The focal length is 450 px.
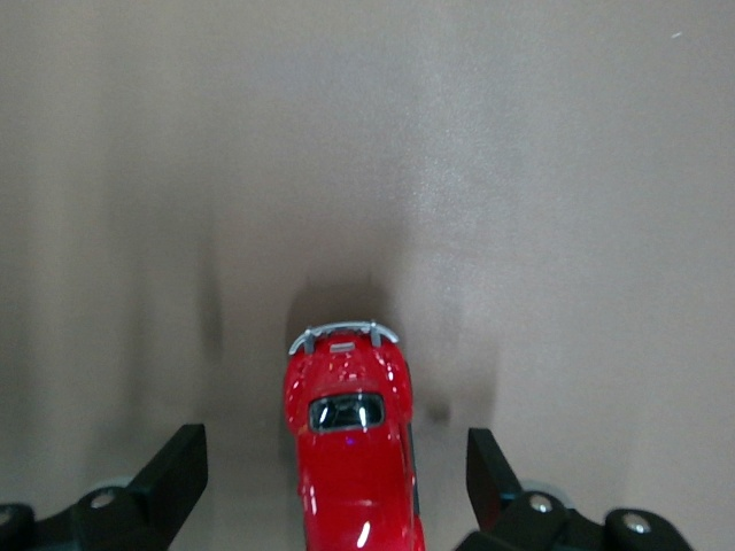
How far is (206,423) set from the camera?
0.562 feet

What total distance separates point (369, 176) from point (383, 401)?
80 millimetres

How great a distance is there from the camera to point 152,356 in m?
0.17

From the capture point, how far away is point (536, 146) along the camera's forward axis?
0.539 ft

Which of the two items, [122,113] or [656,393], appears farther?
[656,393]

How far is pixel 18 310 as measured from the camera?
0.16 meters

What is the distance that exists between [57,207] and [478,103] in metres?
0.16

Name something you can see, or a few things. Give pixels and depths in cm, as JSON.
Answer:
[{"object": "car", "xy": [349, 452], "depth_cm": 13.6}]

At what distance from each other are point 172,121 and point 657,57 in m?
0.18

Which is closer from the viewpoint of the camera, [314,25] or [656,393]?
[314,25]

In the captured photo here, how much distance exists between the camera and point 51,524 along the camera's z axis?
105mm

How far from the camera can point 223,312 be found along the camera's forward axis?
167 mm

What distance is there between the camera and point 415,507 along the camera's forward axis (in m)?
0.15

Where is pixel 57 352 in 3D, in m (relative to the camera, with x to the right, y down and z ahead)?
(-0.118, 0.029, 0.166)

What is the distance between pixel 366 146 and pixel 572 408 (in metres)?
0.13

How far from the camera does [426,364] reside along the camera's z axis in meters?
0.17

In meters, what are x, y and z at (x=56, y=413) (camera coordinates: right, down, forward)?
(-0.120, 0.052, 0.168)
